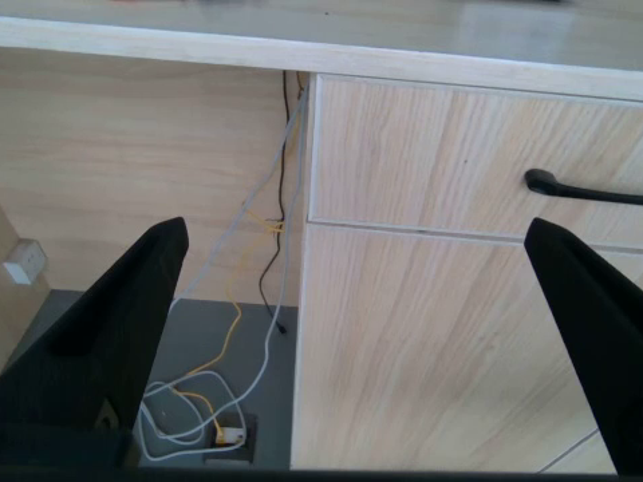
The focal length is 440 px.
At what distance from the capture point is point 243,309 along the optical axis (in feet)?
4.229

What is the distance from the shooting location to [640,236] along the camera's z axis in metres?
0.369

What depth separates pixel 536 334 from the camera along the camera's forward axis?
0.484 metres

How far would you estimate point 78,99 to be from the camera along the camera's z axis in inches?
35.37

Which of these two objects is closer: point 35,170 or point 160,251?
point 160,251

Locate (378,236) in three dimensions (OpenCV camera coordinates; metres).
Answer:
(0.048, -0.002, 0.382)

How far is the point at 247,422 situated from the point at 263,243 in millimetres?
433

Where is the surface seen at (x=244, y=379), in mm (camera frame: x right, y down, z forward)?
(-195, 359, 1161)

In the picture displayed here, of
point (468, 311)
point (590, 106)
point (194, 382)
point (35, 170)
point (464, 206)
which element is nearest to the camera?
point (590, 106)

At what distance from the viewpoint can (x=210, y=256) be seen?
1.184 metres

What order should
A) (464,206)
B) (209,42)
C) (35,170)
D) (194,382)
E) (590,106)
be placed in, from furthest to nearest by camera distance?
(194,382), (35,170), (464,206), (590,106), (209,42)

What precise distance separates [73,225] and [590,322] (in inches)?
48.99

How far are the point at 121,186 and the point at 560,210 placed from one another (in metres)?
0.944

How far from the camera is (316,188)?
0.347 meters

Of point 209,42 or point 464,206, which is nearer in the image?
point 209,42

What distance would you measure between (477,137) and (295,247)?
844 millimetres

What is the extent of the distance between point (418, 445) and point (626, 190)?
55.2 centimetres

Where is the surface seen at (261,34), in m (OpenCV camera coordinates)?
(-0.033, -0.115, 0.260)

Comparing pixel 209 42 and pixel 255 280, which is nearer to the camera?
pixel 209 42

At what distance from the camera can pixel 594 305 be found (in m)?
0.100

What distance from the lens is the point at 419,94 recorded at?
28.7cm

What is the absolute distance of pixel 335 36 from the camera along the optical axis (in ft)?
0.893

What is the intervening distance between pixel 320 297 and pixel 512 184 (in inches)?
8.13
